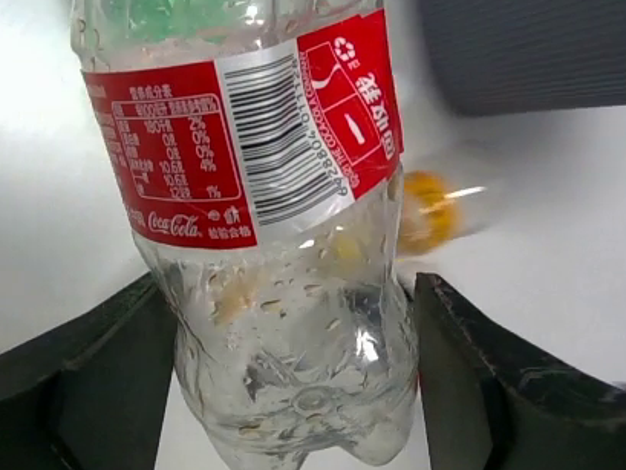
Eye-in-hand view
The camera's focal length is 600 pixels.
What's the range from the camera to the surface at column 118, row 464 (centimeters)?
10.5 centimeters
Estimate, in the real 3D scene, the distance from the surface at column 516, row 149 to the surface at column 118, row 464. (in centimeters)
50.5 centimeters
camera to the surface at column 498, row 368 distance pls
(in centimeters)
8.6 centimeters
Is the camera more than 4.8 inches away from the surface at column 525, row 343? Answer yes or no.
No
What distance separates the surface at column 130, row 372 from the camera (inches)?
4.4 inches
